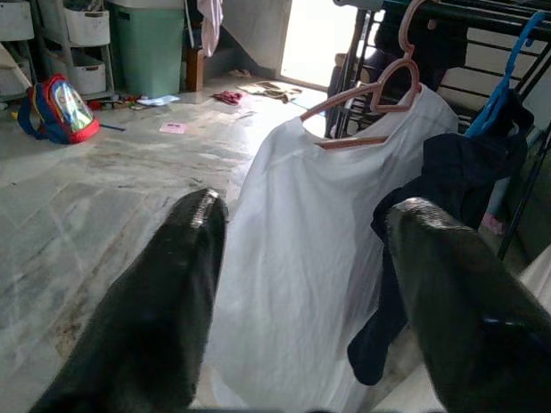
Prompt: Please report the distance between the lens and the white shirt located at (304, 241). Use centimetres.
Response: 44.7 cm

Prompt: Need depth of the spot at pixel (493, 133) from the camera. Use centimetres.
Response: 44.2 cm

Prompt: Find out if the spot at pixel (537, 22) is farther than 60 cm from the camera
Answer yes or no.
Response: no

